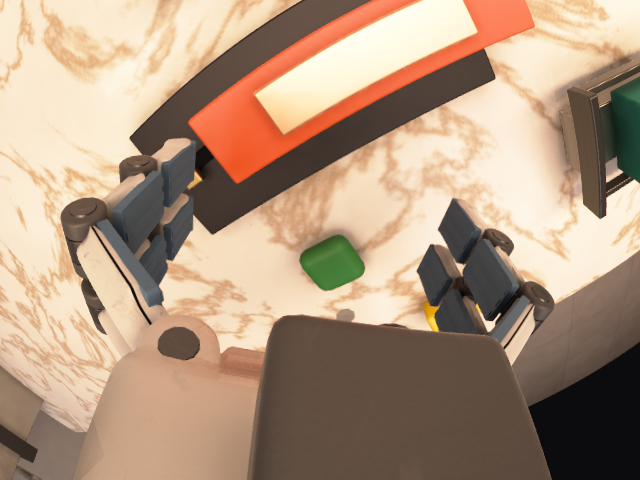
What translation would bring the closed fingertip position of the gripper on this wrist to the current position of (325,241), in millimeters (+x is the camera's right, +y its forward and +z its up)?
(5, 126, -15)

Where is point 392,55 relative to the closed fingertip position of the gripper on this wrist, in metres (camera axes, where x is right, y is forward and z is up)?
(0.037, -0.009, 0.080)

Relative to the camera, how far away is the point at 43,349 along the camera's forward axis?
44.1 cm

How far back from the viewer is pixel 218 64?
0.603 ft

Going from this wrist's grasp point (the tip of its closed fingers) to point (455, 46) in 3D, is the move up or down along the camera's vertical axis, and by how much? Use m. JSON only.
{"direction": "up", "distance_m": 0.091}

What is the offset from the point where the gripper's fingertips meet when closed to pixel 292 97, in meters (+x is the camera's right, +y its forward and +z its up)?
(-0.014, 0.004, 0.060)

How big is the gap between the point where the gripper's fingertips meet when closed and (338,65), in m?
0.075

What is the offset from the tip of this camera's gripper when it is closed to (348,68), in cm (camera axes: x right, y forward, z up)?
(1.5, -0.5, 7.3)

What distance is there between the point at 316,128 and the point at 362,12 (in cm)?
6.9

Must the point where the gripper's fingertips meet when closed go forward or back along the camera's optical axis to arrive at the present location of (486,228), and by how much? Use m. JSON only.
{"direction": "back", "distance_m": 0.025}

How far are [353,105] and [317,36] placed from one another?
4.3cm

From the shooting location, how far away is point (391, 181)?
0.254 meters

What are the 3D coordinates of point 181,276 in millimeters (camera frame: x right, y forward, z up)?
(-147, 315, -39)

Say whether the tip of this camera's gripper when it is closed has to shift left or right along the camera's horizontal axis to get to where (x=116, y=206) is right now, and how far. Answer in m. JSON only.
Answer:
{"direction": "left", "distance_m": 0.058}

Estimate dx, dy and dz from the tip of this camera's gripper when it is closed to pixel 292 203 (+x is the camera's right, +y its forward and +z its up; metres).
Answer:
(-0.023, 0.117, 0.017)

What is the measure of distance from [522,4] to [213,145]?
201 mm

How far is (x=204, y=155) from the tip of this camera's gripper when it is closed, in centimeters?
11.6

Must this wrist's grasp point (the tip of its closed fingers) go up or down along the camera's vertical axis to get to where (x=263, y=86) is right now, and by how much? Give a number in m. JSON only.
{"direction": "up", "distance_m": 0.066}

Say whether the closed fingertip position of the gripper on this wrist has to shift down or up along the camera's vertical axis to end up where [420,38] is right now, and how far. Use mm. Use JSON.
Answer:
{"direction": "up", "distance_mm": 88}

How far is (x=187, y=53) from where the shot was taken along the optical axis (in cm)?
19.2
